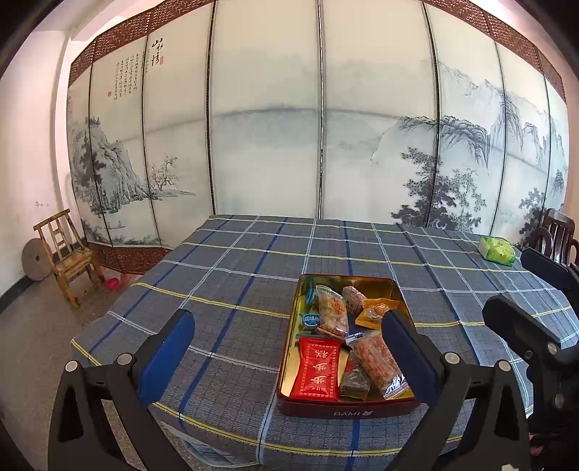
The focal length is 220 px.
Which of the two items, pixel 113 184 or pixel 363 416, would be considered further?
pixel 113 184

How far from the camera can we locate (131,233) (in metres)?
1.25

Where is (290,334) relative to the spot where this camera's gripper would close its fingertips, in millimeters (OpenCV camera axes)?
(4, 81, 146)

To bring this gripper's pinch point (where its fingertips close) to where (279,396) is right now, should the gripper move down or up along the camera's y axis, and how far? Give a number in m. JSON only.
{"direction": "down", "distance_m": 0.117}

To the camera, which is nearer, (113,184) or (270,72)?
(270,72)

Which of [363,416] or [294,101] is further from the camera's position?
[294,101]

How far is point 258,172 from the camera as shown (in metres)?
0.91

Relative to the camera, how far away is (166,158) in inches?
38.66

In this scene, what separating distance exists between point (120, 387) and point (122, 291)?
183.1 centimetres

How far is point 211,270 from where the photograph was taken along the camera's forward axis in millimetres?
491

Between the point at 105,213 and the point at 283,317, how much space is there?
1.59m

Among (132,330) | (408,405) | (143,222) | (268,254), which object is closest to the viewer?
(408,405)

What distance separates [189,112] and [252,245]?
30.01 inches

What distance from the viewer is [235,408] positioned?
8.28 inches

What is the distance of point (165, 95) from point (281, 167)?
29.53 inches

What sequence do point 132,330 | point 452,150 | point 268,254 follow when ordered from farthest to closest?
point 452,150 → point 268,254 → point 132,330

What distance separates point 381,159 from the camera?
2.611ft

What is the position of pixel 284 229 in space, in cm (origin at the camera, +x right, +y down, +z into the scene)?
(-1.3, -5.6, 71.2)

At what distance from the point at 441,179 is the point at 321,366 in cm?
92.3

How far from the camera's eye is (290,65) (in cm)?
68.0

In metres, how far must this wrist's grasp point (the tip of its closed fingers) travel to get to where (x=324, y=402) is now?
0.13

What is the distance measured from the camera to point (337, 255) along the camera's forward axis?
0.55 metres

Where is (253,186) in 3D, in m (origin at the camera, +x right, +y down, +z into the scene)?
(-0.152, -0.263, 0.941)

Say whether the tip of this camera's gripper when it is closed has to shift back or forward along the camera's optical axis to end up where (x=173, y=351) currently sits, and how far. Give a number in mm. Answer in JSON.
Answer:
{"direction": "back", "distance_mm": 50}

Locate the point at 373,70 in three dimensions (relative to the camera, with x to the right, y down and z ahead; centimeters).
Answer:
(34.2, -69.9, 63.3)

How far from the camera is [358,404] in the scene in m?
0.17

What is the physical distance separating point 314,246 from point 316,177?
0.41 m
